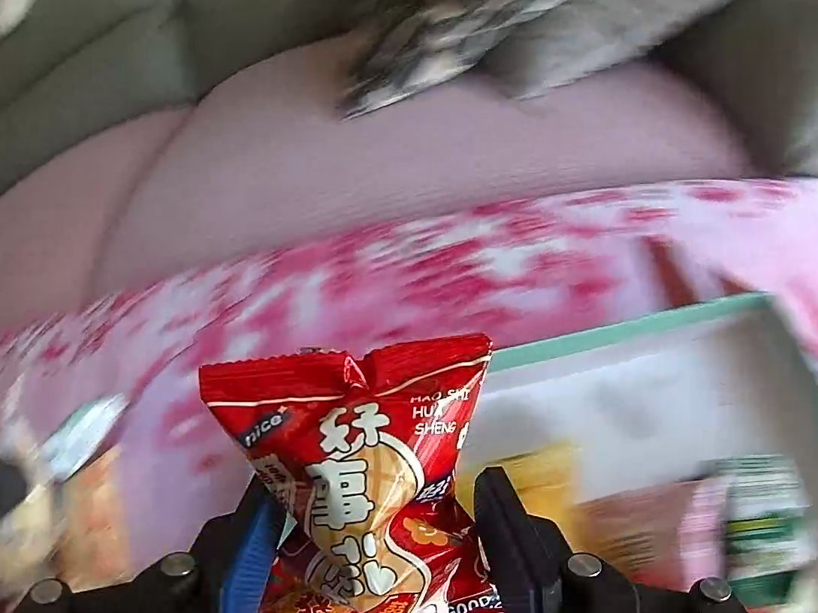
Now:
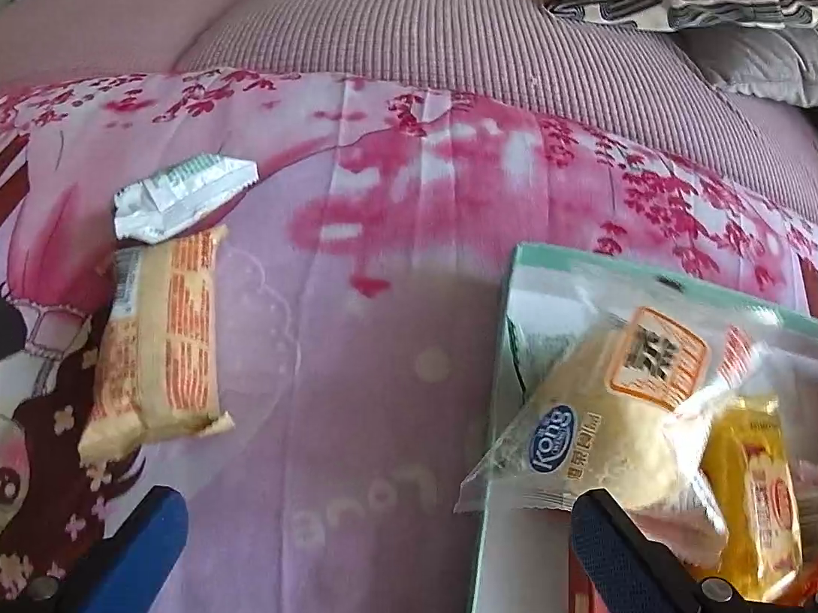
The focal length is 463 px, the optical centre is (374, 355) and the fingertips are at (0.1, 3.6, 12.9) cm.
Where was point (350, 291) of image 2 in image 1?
[195, 470]
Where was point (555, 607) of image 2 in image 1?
out of view
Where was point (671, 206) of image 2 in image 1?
[460, 275]
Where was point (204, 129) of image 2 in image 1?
[97, 366]
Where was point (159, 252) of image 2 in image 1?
[72, 484]
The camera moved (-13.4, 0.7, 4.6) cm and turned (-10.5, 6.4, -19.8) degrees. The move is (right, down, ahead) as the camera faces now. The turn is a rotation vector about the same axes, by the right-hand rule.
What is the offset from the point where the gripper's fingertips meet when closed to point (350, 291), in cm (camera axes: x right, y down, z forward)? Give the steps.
In image 1: (195, 470)
Lens distortion: too large to triangulate
Estimated depth: about 20.1 cm
Right of the camera = (x - centre x) * depth / focal length = (350 - 374) * 20.1 / 463 = -1.0 cm
Down from the camera = (y - centre y) * depth / focal length = (291 - 355) * 20.1 / 463 = -2.8 cm
Offset = (right, down, depth) - fingertips = (-1.0, -2.8, 20.1) - (0.1, 3.6, 12.9) = (-1.1, -6.4, 7.2) cm
Is that point where the fingertips would close? no
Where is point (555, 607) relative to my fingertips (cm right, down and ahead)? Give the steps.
In image 1: out of view, so can't triangulate
Estimated depth: about 14.3 cm
Right of the camera: about 6.7 cm
Down from the camera: about 9.3 cm
Offset = (right, down, depth) - fingertips = (6.7, 9.3, 14.3) - (0.1, 3.6, 12.9) = (6.6, 5.7, 1.4) cm
Is that point where the fingertips would close? no
